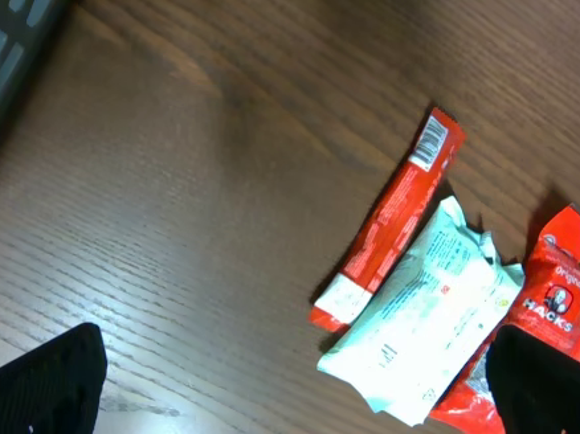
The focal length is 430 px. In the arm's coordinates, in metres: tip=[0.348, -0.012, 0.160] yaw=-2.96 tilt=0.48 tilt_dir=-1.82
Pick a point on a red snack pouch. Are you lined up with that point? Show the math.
Red snack pouch: at (388, 229)
Where the gripper would land: (231, 246)
Gap right in the image ≈ 0.097 m
Gap up in the image ≈ 0.011 m
Image right, in the arm's axes = (cos(yaw), sin(yaw)) = (cos(-2.96), sin(-2.96)) = (-0.984, -0.181)
Image up, in the arm's axes = (-sin(yaw), cos(yaw)) = (0.181, -0.984)
Move = gap right × image right + gap up × image up = 0.097 × (-0.984, -0.181) + 0.011 × (0.181, -0.984) = (-0.093, -0.028) m
New position = tip + move = (0.348, -0.012) + (-0.093, -0.028) = (0.255, -0.040) m
Length of the move = √((-0.093)² + (-0.028)²) = 0.097 m
Lined up (within 0.02 m)? 0.097 ≥ 0.02, so no
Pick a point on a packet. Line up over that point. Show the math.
Packet: at (424, 326)
Where the gripper would land: (231, 246)
Gap right in the image ≈ 0.114 m
Gap up in the image ≈ -0.046 m
Image right, in the arm's axes = (cos(yaw), sin(yaw)) = (cos(-2.96), sin(-2.96)) = (-0.984, -0.181)
Image up, in the arm's axes = (-sin(yaw), cos(yaw)) = (0.181, -0.984)
Move = gap right × image right + gap up × image up = 0.114 × (-0.984, -0.181) + (-0.046) × (0.181, -0.984) = (-0.121, 0.025) m
New position = tip + move = (0.348, -0.012) + (-0.121, 0.025) = (0.227, 0.013) m
Length of the move = √((-0.121)² + 0.025²) = 0.124 m
Lined up to begin with (within 0.02 m)? 0.124 ≥ 0.02, so no
